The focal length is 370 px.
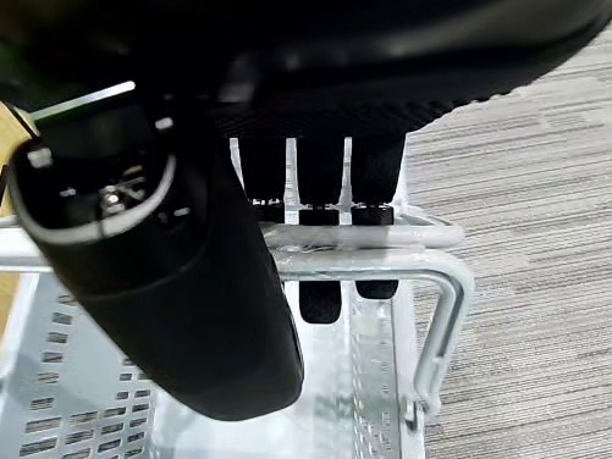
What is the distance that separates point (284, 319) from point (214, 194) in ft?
0.115

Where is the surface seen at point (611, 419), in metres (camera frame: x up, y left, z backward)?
(-0.285, -0.457, -0.555)

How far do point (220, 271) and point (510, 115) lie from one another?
101.4 centimetres

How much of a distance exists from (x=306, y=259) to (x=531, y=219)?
31.19 inches

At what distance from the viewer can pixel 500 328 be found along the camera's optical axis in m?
0.636

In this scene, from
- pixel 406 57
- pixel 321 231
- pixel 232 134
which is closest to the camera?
pixel 406 57

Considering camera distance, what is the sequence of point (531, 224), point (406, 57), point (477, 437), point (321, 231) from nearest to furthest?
1. point (406, 57)
2. point (321, 231)
3. point (477, 437)
4. point (531, 224)

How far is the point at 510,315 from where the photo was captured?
64.7cm

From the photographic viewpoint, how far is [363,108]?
63 millimetres

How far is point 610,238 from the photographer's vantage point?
715 millimetres

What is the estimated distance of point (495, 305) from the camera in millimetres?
658

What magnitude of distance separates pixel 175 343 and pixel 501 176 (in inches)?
34.45

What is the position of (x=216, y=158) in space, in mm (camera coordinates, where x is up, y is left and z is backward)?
(12, 15, -60)

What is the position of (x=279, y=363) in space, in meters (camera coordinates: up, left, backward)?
(-0.031, 0.006, -0.083)

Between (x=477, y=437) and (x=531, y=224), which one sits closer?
(x=477, y=437)

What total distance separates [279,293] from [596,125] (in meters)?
1.056

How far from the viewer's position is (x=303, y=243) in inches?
3.70

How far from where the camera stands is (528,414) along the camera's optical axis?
56.5 centimetres

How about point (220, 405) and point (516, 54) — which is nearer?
point (516, 54)

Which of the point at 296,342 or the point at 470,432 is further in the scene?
the point at 470,432

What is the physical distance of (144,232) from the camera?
5.2cm

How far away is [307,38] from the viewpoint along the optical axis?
0.158 ft

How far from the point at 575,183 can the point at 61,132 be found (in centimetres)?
94.2
